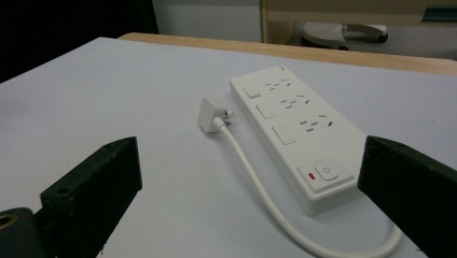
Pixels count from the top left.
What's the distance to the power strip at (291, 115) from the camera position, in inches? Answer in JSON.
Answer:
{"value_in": 10.3}
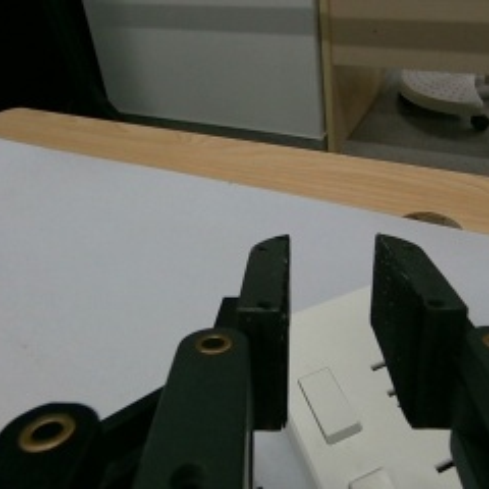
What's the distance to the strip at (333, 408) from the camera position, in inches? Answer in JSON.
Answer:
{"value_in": 6.6}
